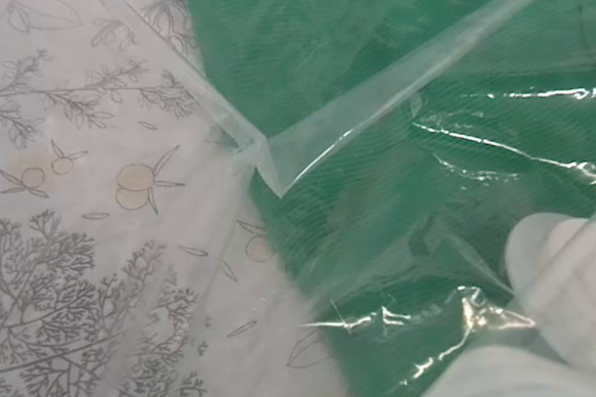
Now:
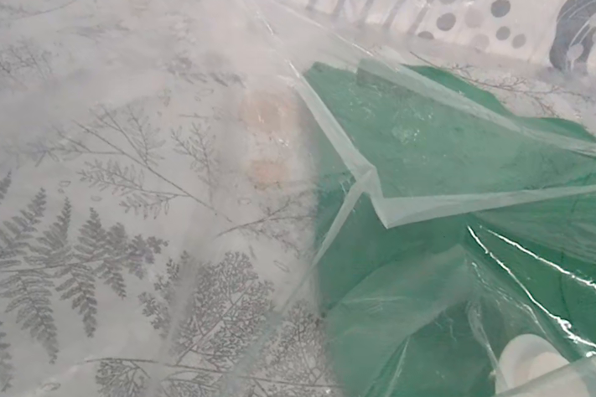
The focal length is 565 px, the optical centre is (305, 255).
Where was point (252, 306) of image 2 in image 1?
out of view
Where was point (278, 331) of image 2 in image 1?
out of view
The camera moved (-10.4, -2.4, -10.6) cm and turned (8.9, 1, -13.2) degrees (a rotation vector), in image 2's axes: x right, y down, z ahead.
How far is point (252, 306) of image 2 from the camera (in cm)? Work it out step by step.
Match in image 1: out of view, so can't triangulate
Estimated depth: about 26.2 cm
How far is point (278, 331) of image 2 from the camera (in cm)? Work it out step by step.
Match in image 1: out of view, so can't triangulate
Estimated depth: about 25.8 cm
